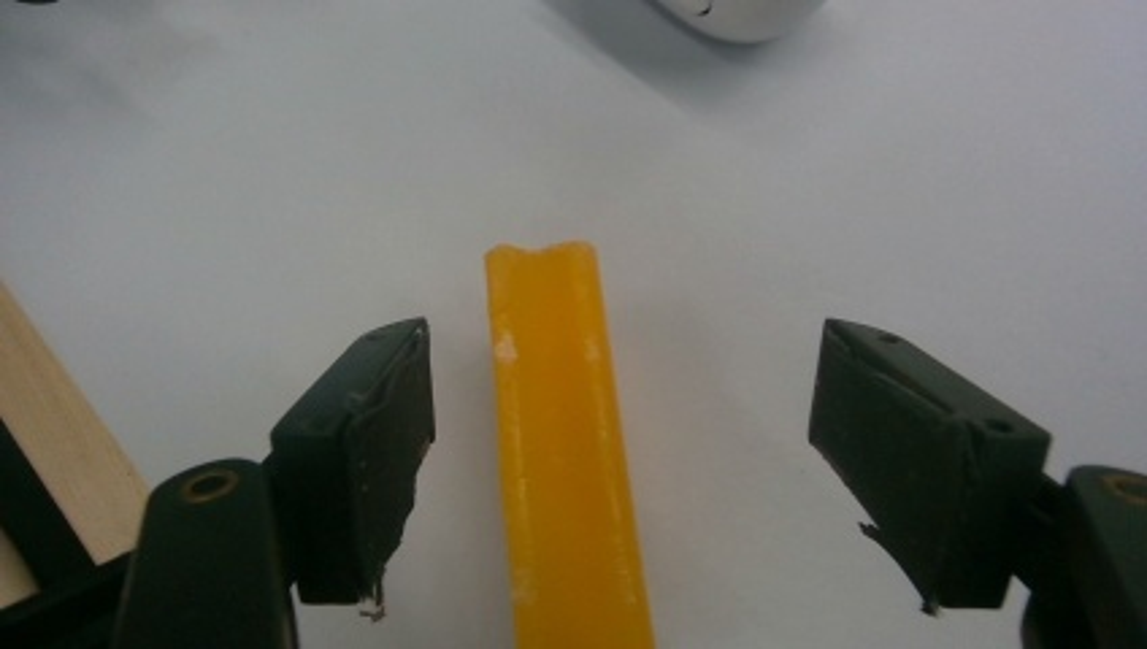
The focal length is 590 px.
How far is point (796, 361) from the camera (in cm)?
20.5
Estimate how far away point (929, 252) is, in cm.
22.0
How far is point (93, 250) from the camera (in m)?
0.217
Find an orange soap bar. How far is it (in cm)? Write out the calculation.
Pixel: (572, 528)
Edges: (501, 454), (619, 443)
Size in the image = √((619 - 501)² + (454 - 443)²) = 119 px
Real size ≈ 2.6 cm
Distance from the camera = focal length × real size / size in the image = 590 × 2.6 / 119 = 12.9 cm
